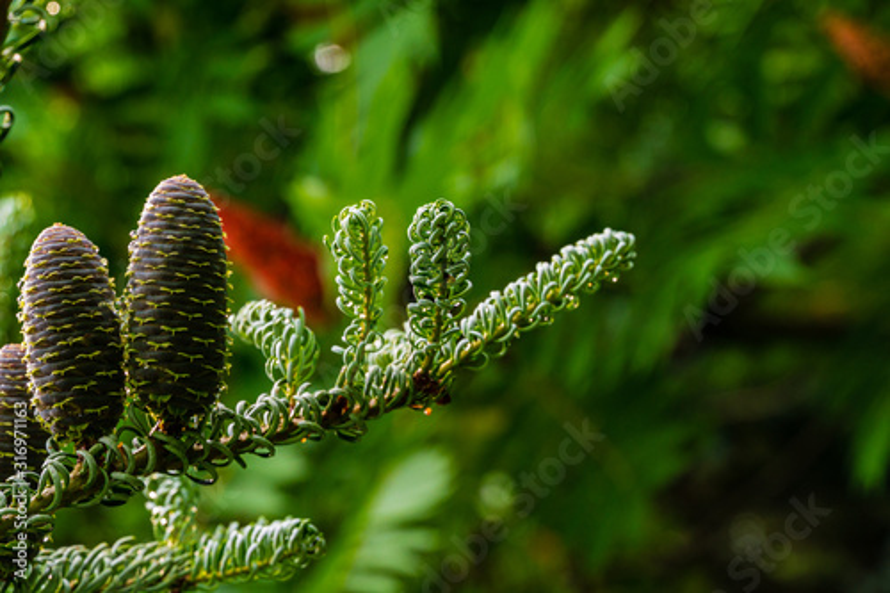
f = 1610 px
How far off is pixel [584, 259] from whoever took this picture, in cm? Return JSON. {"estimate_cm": 39.0}
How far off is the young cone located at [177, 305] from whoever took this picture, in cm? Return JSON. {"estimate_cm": 36.6}
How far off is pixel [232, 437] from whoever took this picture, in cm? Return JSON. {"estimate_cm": 36.6}
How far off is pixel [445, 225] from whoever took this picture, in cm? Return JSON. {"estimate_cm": 37.2}
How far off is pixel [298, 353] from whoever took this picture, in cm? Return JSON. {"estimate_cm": 38.4}
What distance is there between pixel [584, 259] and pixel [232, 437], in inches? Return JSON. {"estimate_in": 3.7}
